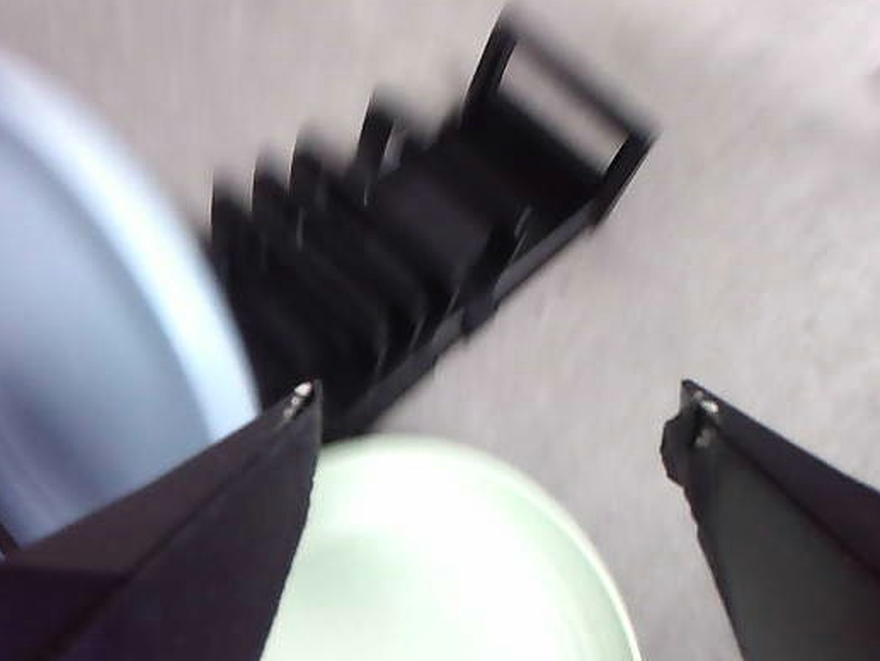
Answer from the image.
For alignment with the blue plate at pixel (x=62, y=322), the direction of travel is left.
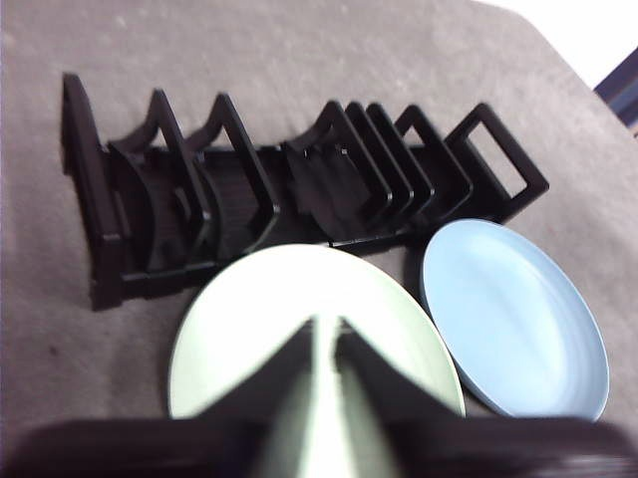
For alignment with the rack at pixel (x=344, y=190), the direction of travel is right.
